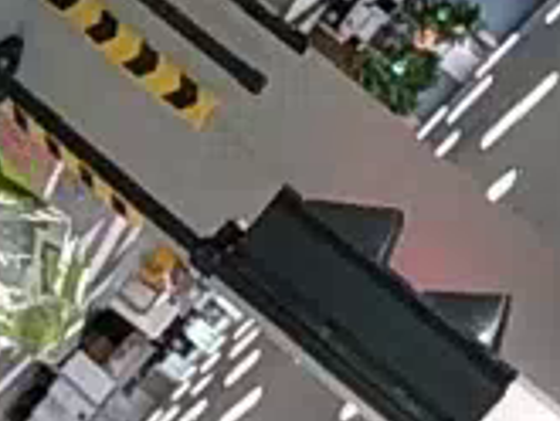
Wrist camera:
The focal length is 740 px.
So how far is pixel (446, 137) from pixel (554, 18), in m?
2.414 metres
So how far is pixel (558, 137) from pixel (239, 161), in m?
4.844 metres
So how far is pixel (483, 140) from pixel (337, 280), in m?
8.083 metres
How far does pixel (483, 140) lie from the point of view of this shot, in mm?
9457 millimetres
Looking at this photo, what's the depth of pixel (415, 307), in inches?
70.5 inches
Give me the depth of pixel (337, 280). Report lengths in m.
1.802 metres
